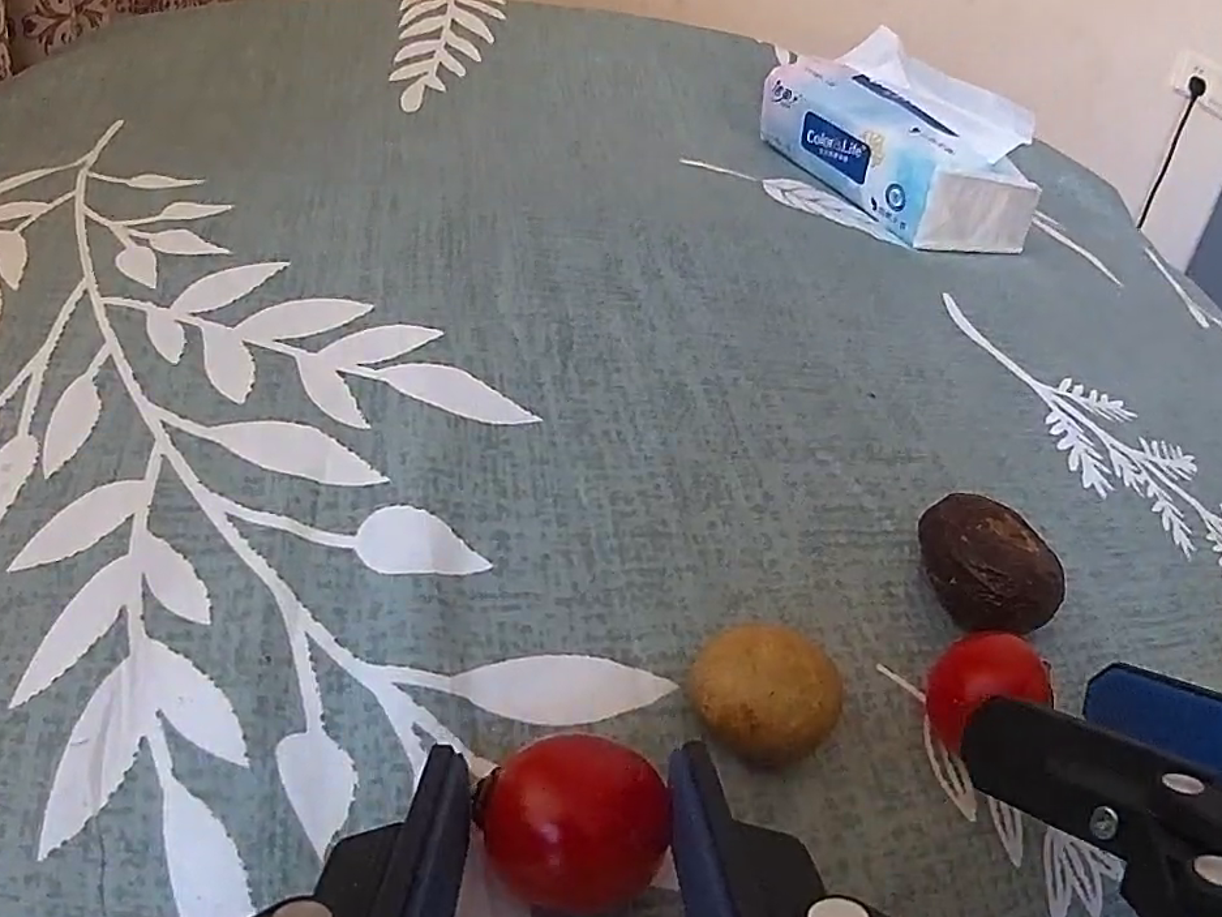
Any idea how wide the tomato seen at (575, 823) is in inches?

1.1 in.

Please tell me whether the tomato seen at (575, 823) or the dark brown fruit seen at (989, 565) is farther from the camera.

The dark brown fruit.

